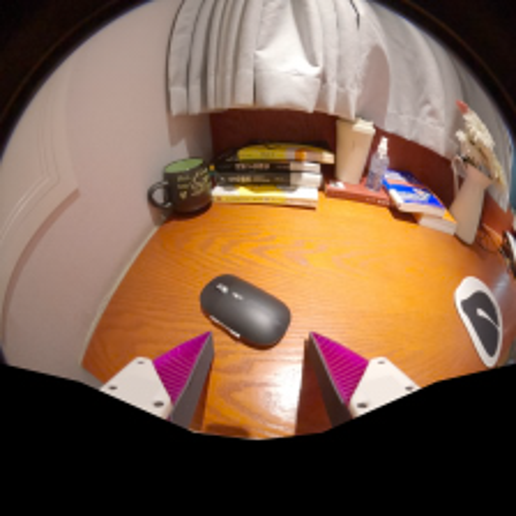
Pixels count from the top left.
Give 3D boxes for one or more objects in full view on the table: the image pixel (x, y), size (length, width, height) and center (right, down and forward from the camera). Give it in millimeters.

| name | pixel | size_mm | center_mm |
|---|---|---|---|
| black computer mouse | [245, 309] | [96, 55, 30] | [-14, 58, 209] |

